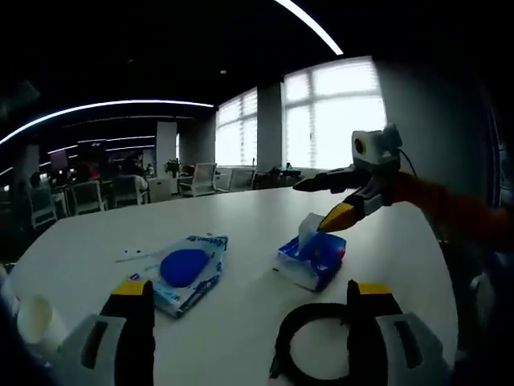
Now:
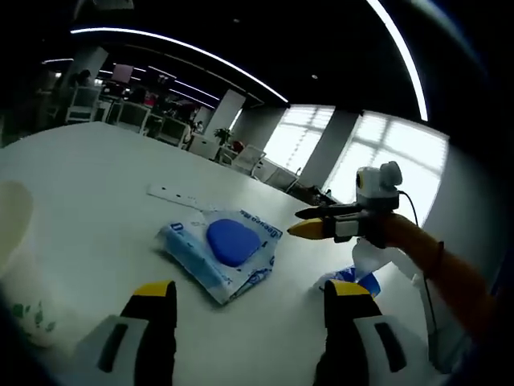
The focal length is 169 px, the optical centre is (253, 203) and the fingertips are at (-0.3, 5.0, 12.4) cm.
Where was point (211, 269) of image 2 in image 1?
[162, 295]
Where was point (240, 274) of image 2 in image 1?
[190, 289]
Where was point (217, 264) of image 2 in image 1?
[170, 290]
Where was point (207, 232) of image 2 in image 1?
[160, 270]
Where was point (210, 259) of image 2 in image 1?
[163, 288]
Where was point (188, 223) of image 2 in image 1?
[142, 271]
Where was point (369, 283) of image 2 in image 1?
[328, 241]
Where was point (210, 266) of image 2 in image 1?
[161, 294]
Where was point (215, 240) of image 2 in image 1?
[167, 273]
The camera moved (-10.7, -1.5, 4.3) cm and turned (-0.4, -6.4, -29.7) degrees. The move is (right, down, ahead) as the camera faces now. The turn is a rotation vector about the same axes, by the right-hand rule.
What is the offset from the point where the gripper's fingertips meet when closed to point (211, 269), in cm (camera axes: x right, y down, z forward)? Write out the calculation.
Match in image 1: (162, 295)
Lens distortion: too large to triangulate
Estimated depth ≈ 15.8 cm
Right of the camera ≈ -4.3 cm
Down from the camera ≈ 6.6 cm
From the fingertips = (right, down, depth) − fingertips = (-4.3, 6.6, 15.8) − (-0.3, 5.0, 12.4) = (-4.0, 1.6, 3.4) cm
Would the fingertips close on that exact spot? no
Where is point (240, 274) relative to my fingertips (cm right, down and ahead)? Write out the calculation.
Match in image 1: (190, 289)
Lens distortion: too large to triangulate
Estimated depth ≈ 18.4 cm
Right of the camera ≈ -1.6 cm
Down from the camera ≈ 8.2 cm
From the fingertips = (right, down, depth) − fingertips = (-1.6, 8.2, 18.4) − (-0.3, 5.0, 12.4) = (-1.3, 3.2, 6.0) cm
Would the fingertips close on that exact spot? no
